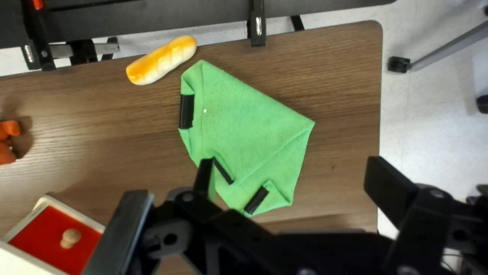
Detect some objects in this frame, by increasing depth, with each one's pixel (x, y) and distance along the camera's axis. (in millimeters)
toy bread: [150, 68], 366 mm
green cloth: [258, 140], 400 mm
orange toy: [8, 128], 404 mm

